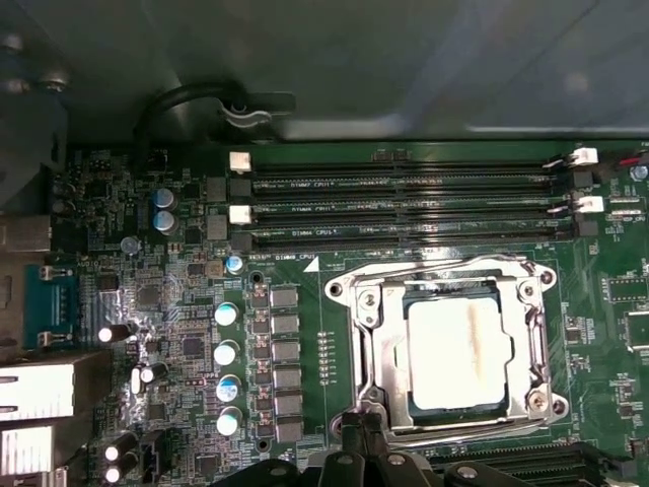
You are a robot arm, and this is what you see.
[INFO] the motherboard located at (184, 336) depth (from camera) (centimeters): 16
[INFO] camera range to the cpu cover located at (446, 279) (centimeters): 17
[INFO] pixel (166, 86) observed depth (centimeters): 13
[INFO] spatial distance the motherboard located at (184, 336) to pixel (274, 201) (centimeters): 7
[INFO] est. distance the cpu cover located at (446, 279) to pixel (368, 165) (centimeters): 6
[INFO] depth reading for pixel (164, 301) (centimeters): 16
